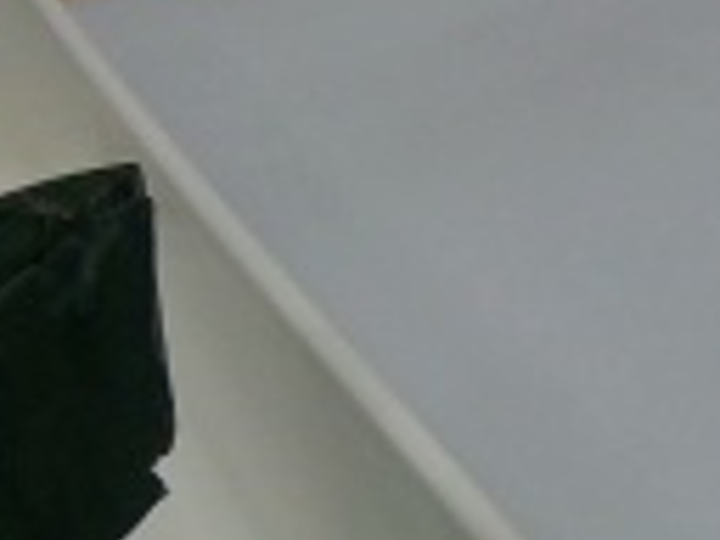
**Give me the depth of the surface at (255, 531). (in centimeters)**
21.6 centimeters

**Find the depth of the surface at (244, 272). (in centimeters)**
13.9 centimeters

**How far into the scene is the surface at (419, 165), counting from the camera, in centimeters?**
31.0 centimeters

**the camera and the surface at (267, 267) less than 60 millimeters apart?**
No

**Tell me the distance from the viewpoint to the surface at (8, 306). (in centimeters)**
7.8 centimeters

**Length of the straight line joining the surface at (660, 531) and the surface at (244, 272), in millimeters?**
107 millimeters

